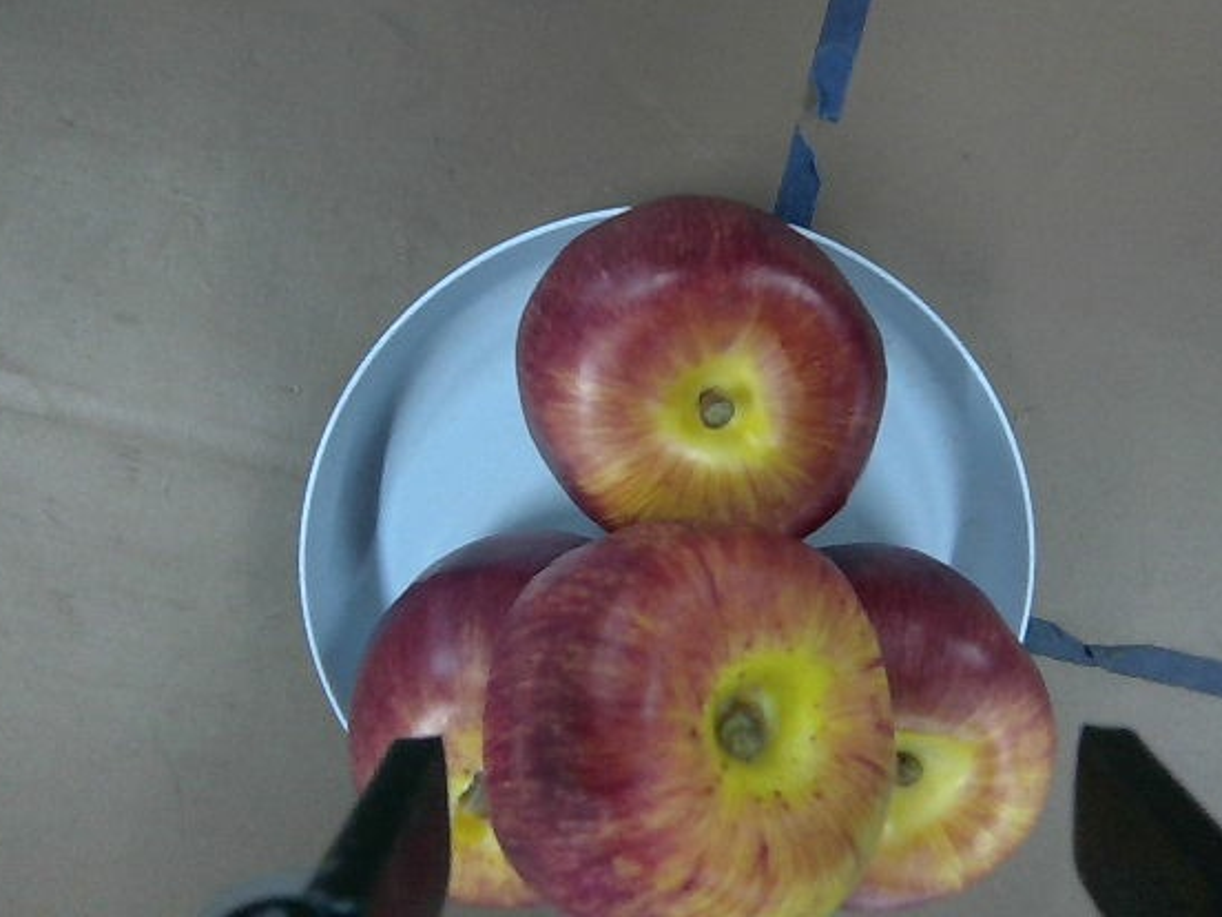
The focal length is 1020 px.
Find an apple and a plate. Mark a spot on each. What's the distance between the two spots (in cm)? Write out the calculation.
Apple: pixel (702, 364), depth ≈ 19.4 cm
Plate: pixel (426, 464), depth ≈ 26.4 cm
Gap across the image ≈ 7.5 cm
Depth gap = 26.4 − 19.4 = 7.0 cm
Distance = √(gap across the image² + depth gap²) = √(7.5² + 7.0²) = 10.3 cm
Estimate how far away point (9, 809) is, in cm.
28.3
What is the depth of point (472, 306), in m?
0.25
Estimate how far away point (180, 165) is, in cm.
25.3
